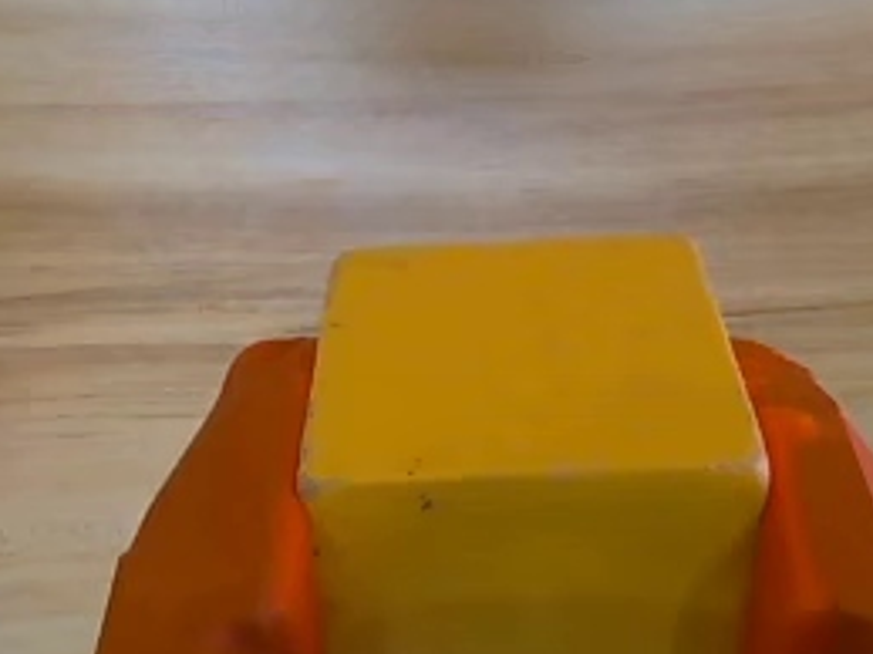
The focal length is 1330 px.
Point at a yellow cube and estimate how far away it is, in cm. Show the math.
Location: (534, 480)
Edges: (301, 489), (762, 466)
Span in the image = √((762 − 301)² + (489 − 466)²) = 462 px
Physical span ≈ 3.9 cm
Distance from the camera = focal length × physical span ÷ span in the image = 1330 × 3.9 ÷ 462 = 11.2 cm
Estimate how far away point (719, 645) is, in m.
0.122
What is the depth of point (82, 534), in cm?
25.8
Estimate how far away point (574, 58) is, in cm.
21.6
